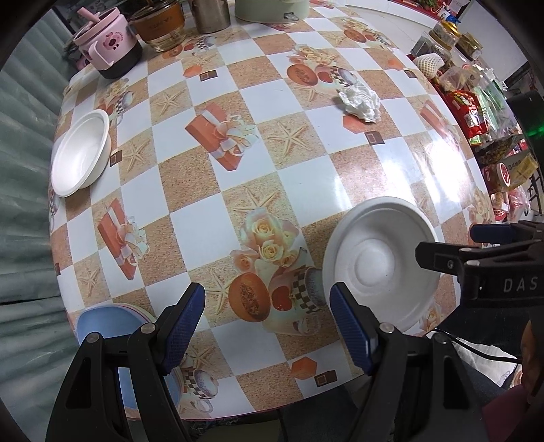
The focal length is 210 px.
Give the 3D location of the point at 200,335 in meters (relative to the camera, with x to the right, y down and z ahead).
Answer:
(-0.073, 0.114, 0.203)

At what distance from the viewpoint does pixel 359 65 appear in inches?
9.38

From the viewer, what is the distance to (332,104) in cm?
22.9

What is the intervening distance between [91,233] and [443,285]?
0.488 metres

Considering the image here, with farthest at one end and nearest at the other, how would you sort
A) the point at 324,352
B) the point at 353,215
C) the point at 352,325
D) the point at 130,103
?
the point at 130,103 → the point at 324,352 → the point at 353,215 → the point at 352,325

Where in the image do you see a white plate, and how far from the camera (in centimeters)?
(380, 263), 20.9 centimeters

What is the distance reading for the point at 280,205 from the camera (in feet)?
0.710

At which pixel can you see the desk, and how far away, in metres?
(306, 190), 0.218 metres

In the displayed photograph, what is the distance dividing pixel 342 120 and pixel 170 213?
0.772 ft

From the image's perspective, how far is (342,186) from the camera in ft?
0.716

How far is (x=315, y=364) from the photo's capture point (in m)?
0.198

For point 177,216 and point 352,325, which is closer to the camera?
point 352,325

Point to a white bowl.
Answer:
[80, 153]

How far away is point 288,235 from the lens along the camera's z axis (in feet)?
0.701

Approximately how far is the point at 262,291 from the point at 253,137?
0.170m

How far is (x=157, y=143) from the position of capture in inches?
8.82

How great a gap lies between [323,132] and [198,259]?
204mm

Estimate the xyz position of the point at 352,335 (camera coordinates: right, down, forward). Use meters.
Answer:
(0.037, 0.045, 0.078)

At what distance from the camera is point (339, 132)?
22.4 cm

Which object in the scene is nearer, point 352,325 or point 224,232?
point 352,325
